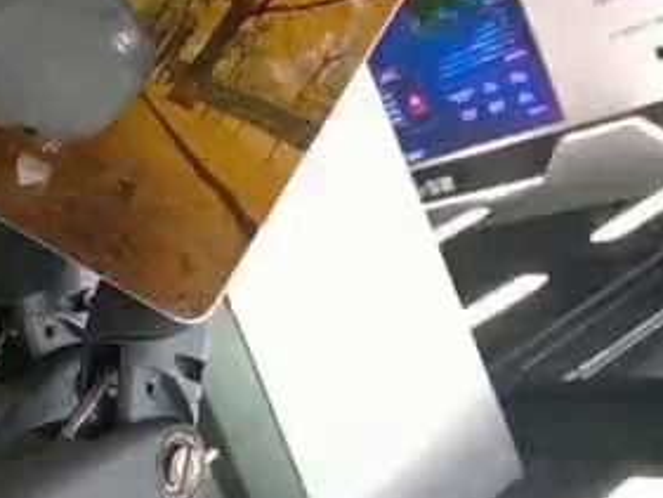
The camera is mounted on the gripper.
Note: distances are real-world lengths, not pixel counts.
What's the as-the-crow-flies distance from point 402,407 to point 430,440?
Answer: 0.22 m.
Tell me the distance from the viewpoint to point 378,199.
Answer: 4.35 m.
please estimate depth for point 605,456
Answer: 4.78 m.
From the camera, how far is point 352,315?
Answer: 4.17 m.
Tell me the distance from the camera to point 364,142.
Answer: 4.33 m.
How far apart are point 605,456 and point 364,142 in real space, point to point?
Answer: 1.75 m.
